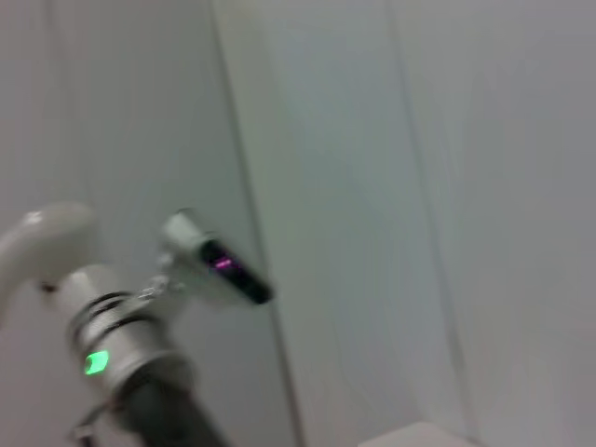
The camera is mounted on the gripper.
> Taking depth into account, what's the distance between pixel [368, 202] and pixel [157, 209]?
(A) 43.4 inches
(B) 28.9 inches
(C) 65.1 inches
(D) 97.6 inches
(B)
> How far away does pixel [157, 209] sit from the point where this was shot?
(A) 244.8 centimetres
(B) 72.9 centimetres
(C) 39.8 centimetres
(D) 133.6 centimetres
(D)
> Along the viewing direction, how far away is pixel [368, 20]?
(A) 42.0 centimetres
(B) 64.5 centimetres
(B)
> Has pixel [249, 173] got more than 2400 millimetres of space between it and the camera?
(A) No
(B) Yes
(A)
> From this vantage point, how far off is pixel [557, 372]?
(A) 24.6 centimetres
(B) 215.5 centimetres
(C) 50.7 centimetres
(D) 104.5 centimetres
(C)
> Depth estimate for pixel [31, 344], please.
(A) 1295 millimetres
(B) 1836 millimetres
(A)
